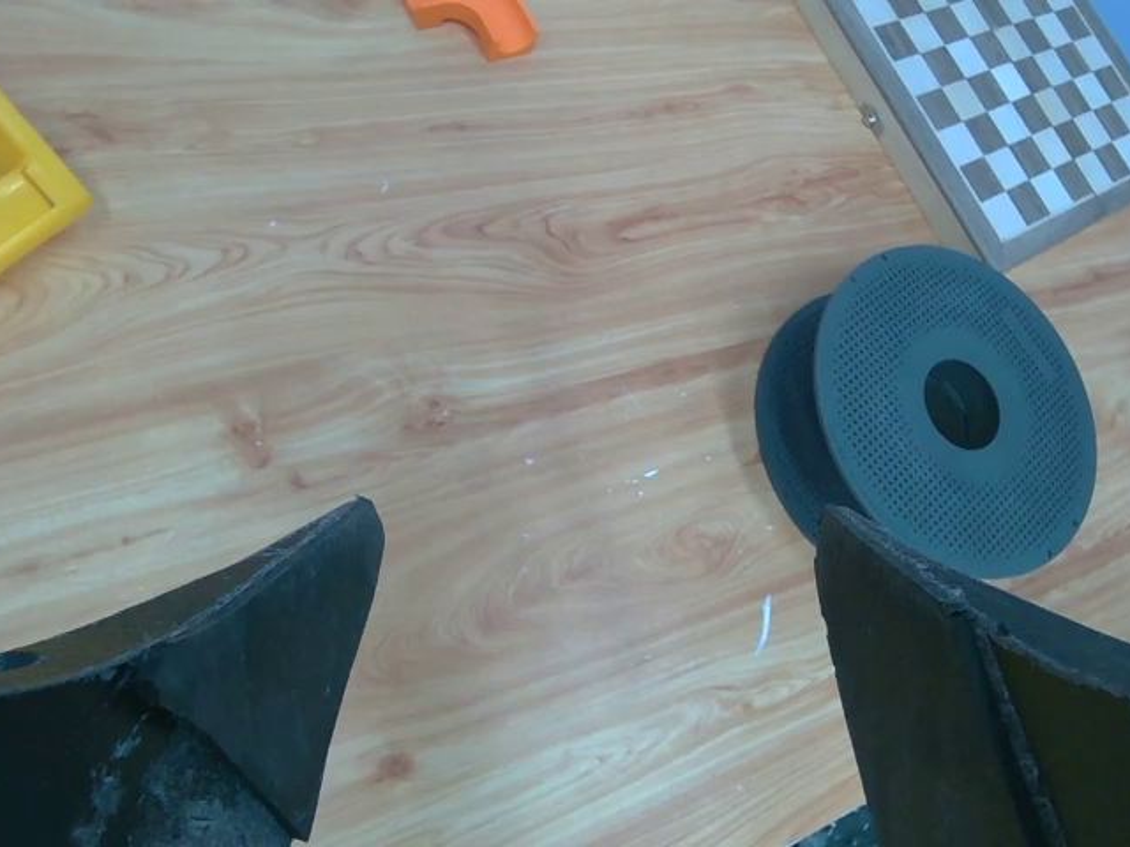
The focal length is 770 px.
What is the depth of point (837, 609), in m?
0.136
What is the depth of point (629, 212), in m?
0.476
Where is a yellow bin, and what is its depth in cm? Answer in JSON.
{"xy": [13, 193], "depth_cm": 32.4}
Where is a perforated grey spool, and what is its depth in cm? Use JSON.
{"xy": [975, 486], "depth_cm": 42.0}
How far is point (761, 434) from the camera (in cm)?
45.5
